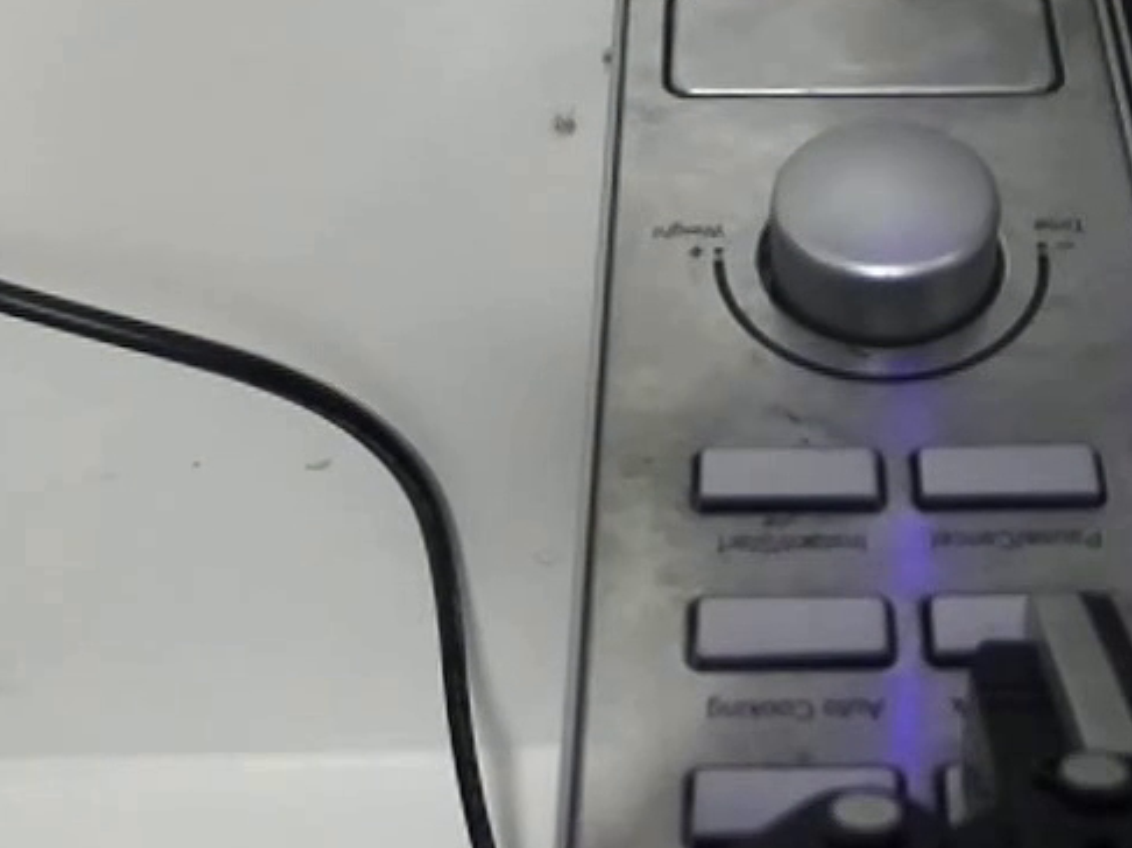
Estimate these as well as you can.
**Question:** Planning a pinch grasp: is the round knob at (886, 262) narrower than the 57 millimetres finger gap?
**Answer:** yes

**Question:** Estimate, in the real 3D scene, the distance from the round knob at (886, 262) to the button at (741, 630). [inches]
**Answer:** 2.1 inches

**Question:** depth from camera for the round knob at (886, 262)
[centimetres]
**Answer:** 20.3 centimetres

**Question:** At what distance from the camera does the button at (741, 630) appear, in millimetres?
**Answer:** 181 millimetres

